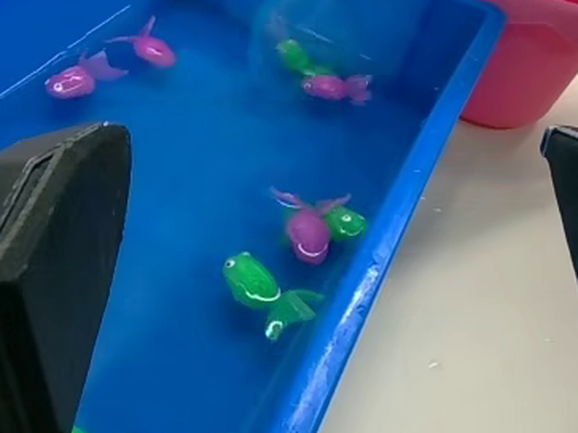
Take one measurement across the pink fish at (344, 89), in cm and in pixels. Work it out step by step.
Physical span ≈ 3.7 cm
Opposite edges: (304, 89), (368, 89)
Span in the image = 368 - 304 = 64 px
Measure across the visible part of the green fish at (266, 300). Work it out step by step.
Physical span ≈ 3.3 cm
Opposite edges: (225, 277), (301, 321)
Span in the image = √((301 - 225)² + (321 - 277)²) = 88 px
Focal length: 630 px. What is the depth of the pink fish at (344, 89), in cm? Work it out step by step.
Distance from the camera = focal length · physical span / span in the image = 630 · 3.7 / 64 = 36.4 cm
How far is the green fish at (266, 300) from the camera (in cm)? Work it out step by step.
Distance from the camera = focal length · physical span / span in the image = 630 · 3.3 / 88 = 23.6 cm
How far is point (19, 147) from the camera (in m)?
0.074
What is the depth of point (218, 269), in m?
0.248
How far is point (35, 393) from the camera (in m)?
0.065
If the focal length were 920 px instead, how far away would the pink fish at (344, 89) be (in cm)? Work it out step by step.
Distance from the camera = focal length · physical span / span in the image = 920 · 3.7 / 64 = 53.2 cm
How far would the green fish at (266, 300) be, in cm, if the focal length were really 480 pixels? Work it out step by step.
Distance from the camera = focal length · physical span / span in the image = 480 · 3.3 / 88 = 18.0 cm
